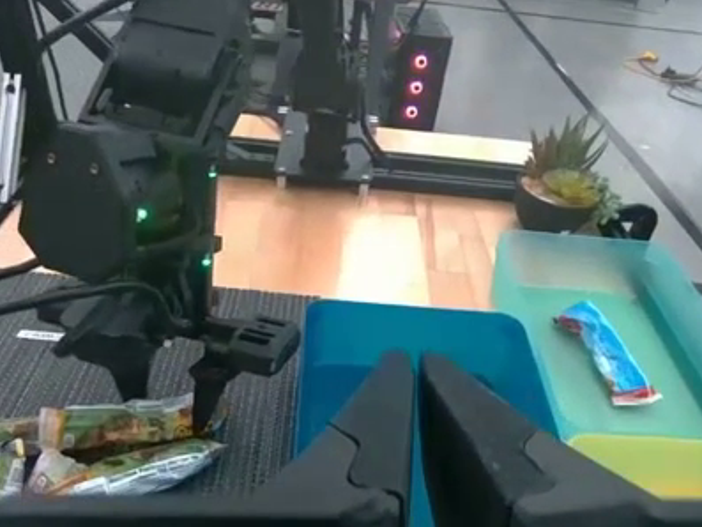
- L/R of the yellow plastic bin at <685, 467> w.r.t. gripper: Right.
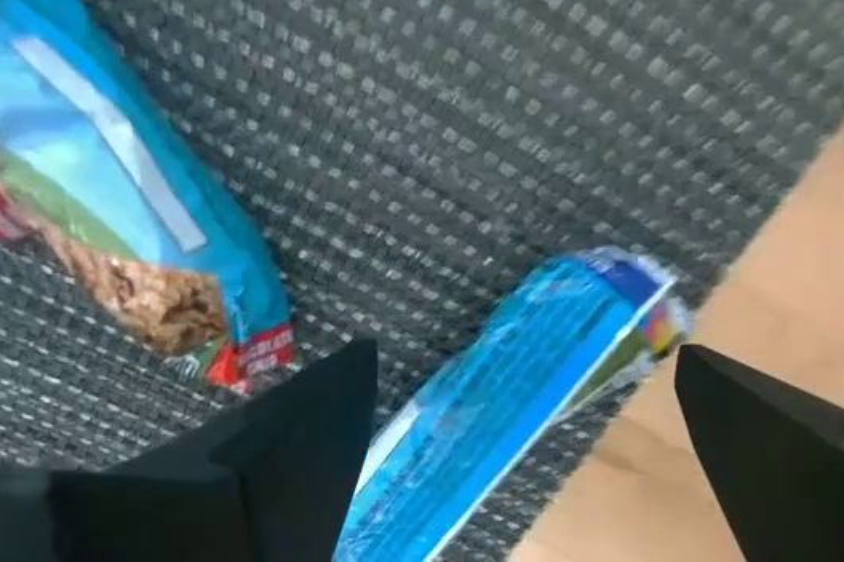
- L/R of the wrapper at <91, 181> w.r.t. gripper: Left.
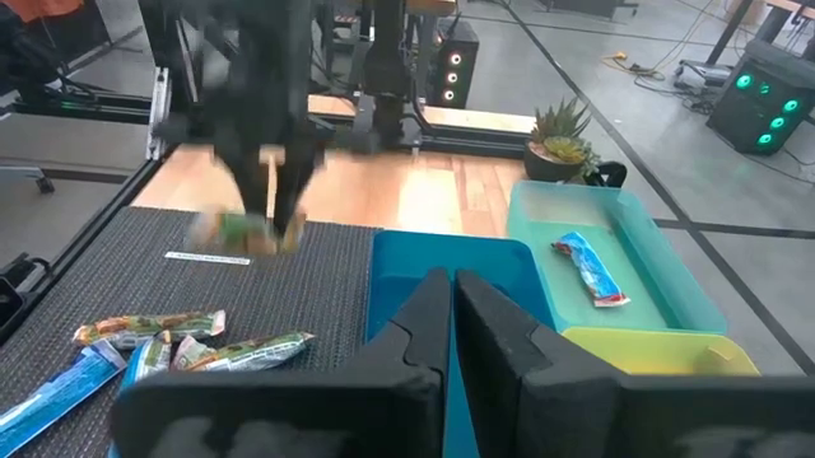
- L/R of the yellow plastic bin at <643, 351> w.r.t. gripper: Right.
